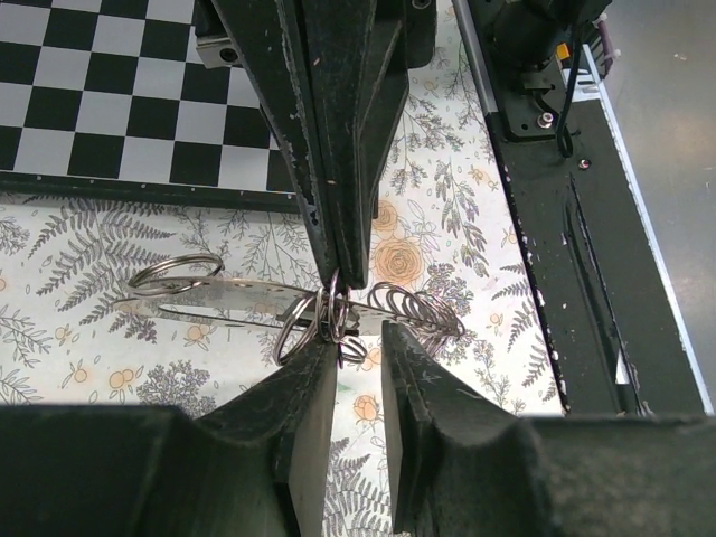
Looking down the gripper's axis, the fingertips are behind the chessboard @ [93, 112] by 24.4 centimeters.
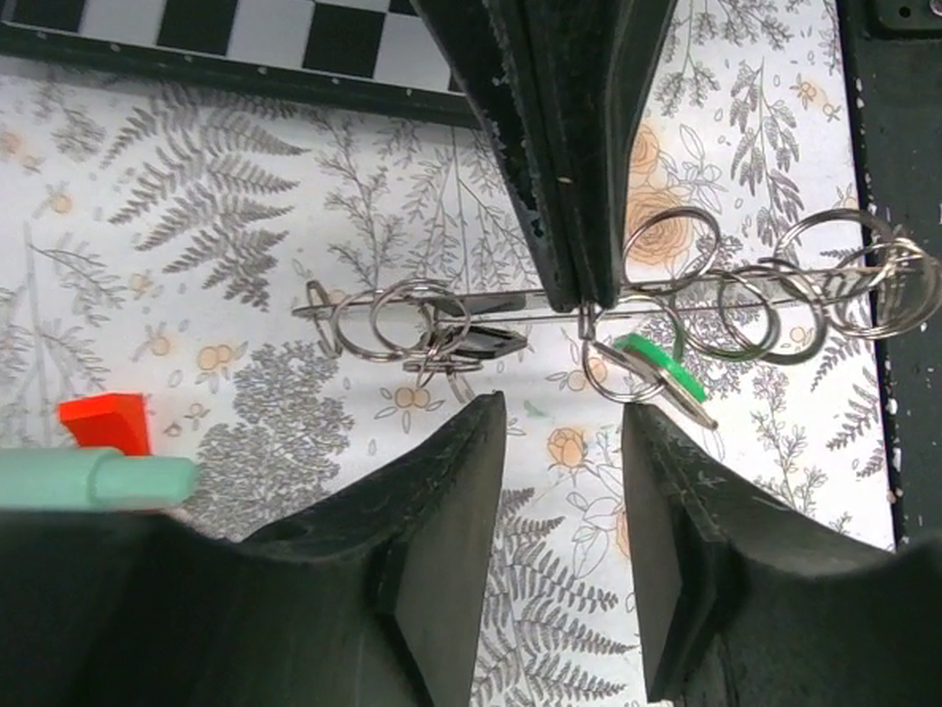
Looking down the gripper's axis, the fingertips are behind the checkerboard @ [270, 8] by 25.0 centimeters.
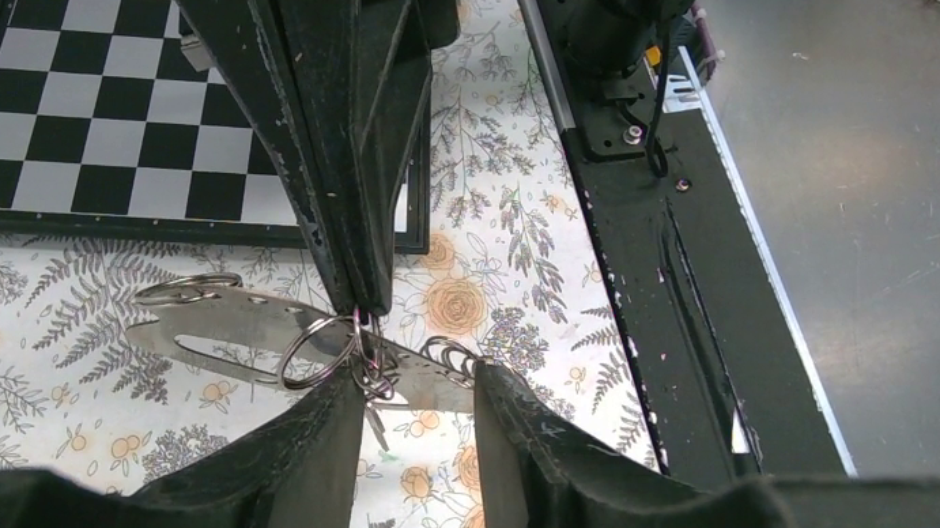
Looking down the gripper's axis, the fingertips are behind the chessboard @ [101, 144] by 24.7 centimeters.
